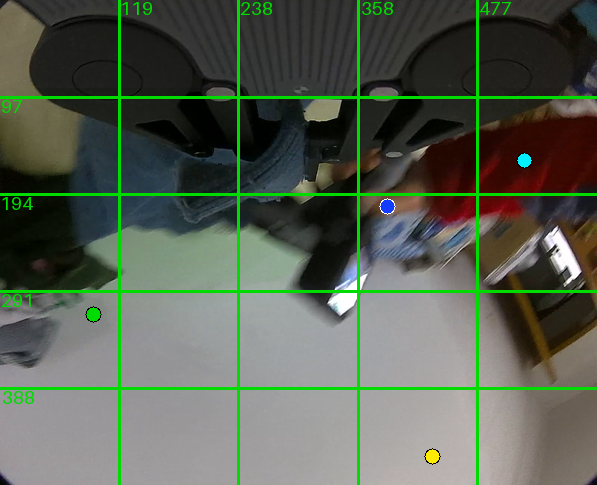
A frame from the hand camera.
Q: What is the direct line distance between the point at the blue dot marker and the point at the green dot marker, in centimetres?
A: Roughly 46.6cm
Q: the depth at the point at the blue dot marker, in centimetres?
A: Roughly 26.5cm
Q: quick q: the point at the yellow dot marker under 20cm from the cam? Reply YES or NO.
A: NO
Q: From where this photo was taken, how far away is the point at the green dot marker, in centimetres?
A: Roughly 35.8cm
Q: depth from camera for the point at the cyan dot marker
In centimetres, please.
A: Roughly 21.7cm
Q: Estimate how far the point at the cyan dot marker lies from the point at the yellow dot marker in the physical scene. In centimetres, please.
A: Roughly 79.5cm
